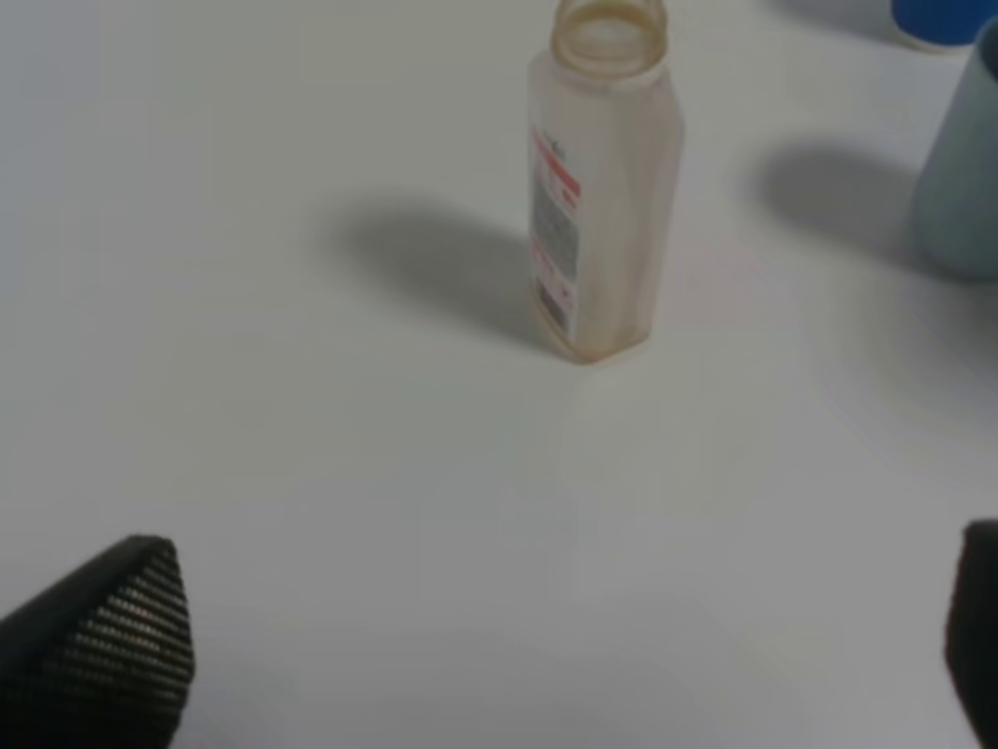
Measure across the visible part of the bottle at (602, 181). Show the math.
Physical size ≈ 5.1 cm
Opposite edges: (529, 181), (675, 181)
Size in pixels = 675 - 529 = 146 px
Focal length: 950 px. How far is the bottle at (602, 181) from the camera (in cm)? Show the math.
Distance = focal length * physical size / size in pixels = 950 * 5.1 / 146 = 33.2 cm
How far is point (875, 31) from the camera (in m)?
0.533
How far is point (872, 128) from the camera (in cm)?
48.1
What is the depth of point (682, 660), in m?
0.310
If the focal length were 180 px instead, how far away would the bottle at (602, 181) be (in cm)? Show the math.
Distance = focal length * physical size / size in pixels = 180 * 5.1 / 146 = 6.3 cm
